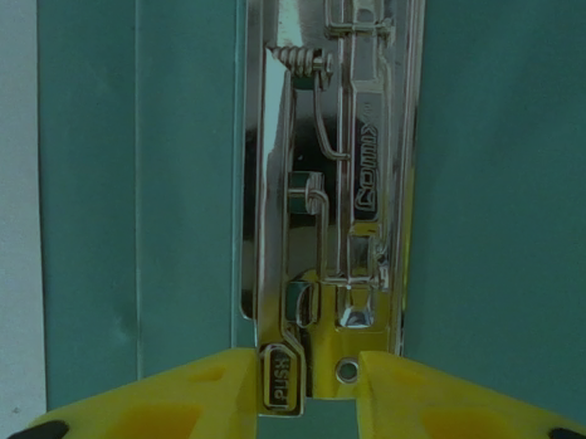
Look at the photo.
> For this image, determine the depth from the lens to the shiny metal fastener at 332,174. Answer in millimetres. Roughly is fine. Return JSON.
{"value_mm": 95}
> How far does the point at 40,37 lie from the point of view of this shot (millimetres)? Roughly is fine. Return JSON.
{"value_mm": 98}
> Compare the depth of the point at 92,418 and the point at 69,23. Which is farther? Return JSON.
{"value": "point at 69,23"}
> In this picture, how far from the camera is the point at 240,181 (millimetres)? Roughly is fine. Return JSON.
{"value_mm": 100}
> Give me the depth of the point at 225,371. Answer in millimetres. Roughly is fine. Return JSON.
{"value_mm": 80}
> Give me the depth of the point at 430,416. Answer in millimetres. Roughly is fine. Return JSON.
{"value_mm": 68}
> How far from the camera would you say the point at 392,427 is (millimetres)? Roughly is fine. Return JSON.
{"value_mm": 64}
